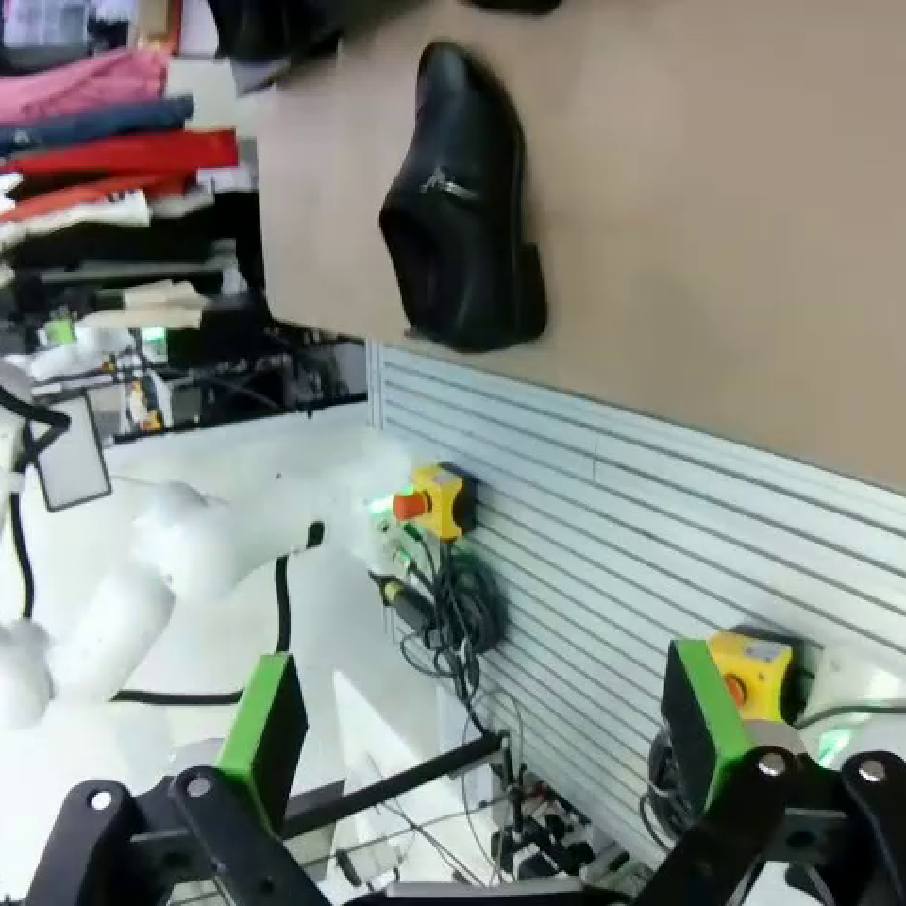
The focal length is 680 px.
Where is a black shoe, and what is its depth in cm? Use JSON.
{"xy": [469, 278], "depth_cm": 48.1}
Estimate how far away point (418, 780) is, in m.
0.681
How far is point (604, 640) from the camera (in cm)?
75.3
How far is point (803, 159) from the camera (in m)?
0.309
